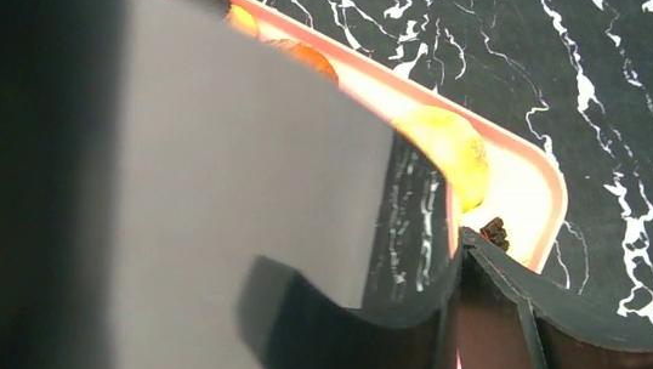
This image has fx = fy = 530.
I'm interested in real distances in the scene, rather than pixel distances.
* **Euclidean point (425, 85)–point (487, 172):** 0.084 meters
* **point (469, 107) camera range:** 0.330 meters
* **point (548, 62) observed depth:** 0.344 meters
